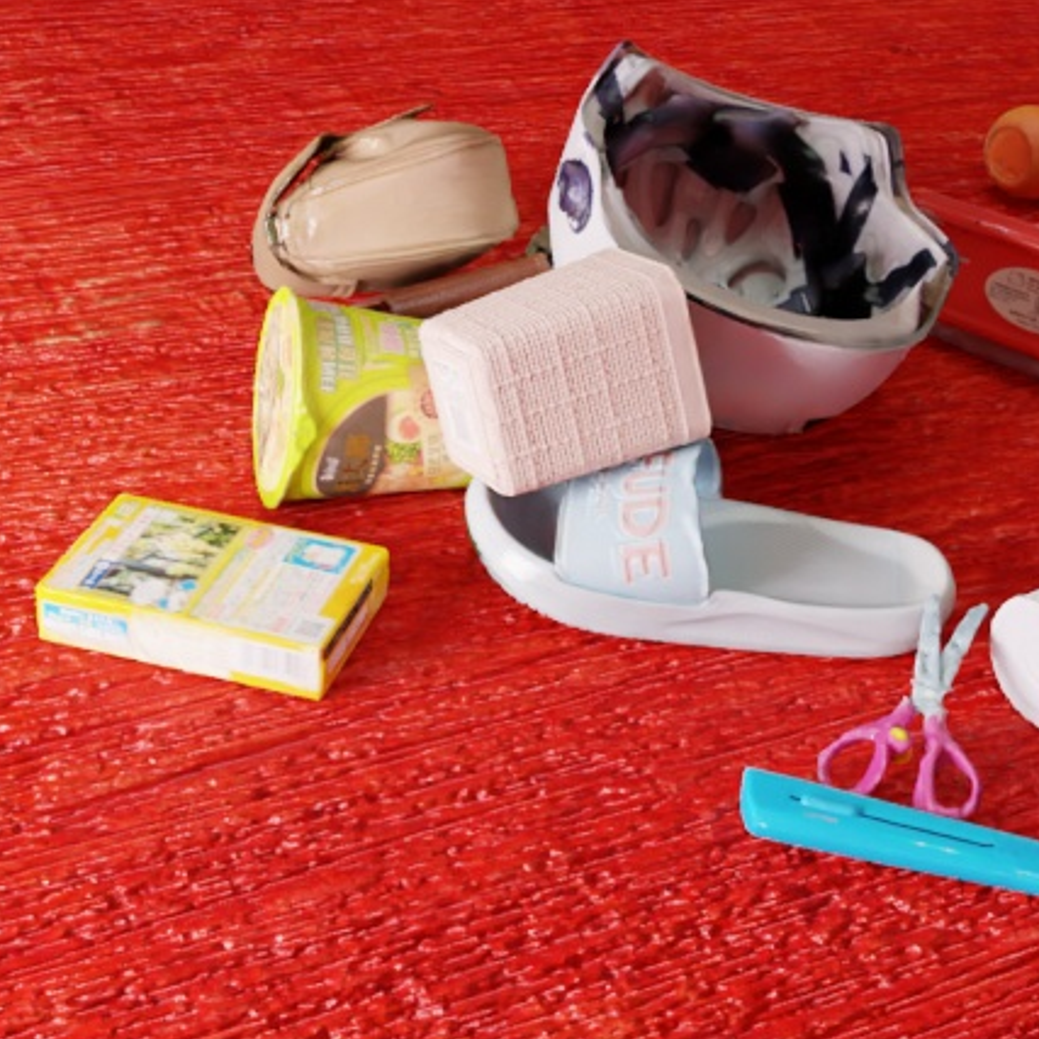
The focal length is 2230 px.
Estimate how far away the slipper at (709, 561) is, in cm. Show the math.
Opposite edges: (464, 515), (950, 568)
Real span across the line of sight ≈ 23.8 cm
Apparent span = sqrt((950 - 464)^2 + (568 - 515)^2) = 489 px
Depth = focal length * real span / apparent span = 2230 * 23.8 / 489 = 108.5 cm
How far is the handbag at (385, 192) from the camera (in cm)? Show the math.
Opposite edges: (251, 241), (509, 170)
Real span across the line of sight ≈ 15.4 cm
Apparent span = sqrt((509 - 251)^2 + (241 - 170)^2) = 268 px
Depth = focal length * real span / apparent span = 2230 * 15.4 / 268 = 128.1 cm
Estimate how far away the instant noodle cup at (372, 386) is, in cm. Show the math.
Opposite edges: (254, 476), (467, 477)
Real span across the line of sight ≈ 10.9 cm
Apparent span = sqrt((467 - 254)^2 + (477 - 476)^2) = 213 px
Depth = focal length * real span / apparent span = 2230 * 10.9 / 213 = 114.1 cm
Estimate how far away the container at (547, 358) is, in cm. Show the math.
Opposite edges: (436, 410), (693, 334)
Real span across the line of sight ≈ 13.1 cm
Apparent span = sqrt((693 - 436)^2 + (410 - 334)^2) = 268 px
Depth = focal length * real span / apparent span = 2230 * 13.1 / 268 = 109.0 cm
